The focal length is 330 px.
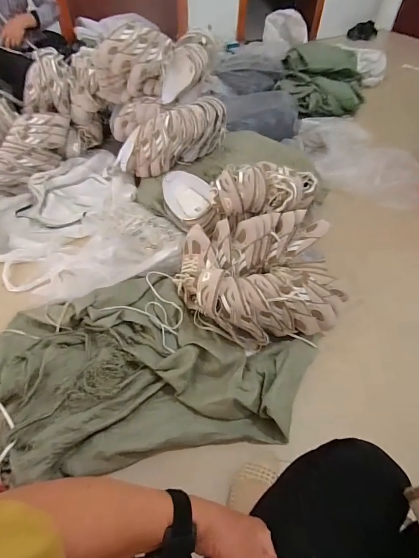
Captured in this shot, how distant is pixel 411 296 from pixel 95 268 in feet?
4.501

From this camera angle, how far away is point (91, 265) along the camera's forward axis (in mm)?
1092

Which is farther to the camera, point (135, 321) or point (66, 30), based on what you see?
point (66, 30)

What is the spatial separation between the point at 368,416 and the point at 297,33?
227.4 centimetres

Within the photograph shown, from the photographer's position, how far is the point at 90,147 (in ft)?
5.160

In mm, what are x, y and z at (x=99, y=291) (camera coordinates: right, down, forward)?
(-329, 36, 972)

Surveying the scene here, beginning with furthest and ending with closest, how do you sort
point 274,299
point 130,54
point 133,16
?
point 133,16 → point 130,54 → point 274,299

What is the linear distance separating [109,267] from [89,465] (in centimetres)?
56.0

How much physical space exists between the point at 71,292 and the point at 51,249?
0.890ft

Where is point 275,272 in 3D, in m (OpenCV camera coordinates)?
(0.200, -0.020, 1.000)

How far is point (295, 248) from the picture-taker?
1045 mm

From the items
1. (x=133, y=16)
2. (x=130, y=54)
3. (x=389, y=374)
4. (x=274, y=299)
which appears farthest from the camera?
(x=133, y=16)

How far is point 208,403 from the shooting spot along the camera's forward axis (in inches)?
33.35

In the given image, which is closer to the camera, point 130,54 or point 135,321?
point 135,321

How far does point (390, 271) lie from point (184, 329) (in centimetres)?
109.2

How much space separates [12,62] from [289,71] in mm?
1471

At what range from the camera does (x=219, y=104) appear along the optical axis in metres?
1.250

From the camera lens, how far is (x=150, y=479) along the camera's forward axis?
2.521 ft

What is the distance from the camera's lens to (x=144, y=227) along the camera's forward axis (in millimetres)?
1146

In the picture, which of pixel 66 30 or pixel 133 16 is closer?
pixel 66 30

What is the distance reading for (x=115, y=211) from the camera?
4.026 feet

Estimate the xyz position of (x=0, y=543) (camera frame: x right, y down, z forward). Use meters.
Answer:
(-0.146, 0.185, 0.232)

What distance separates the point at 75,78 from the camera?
1.442 m
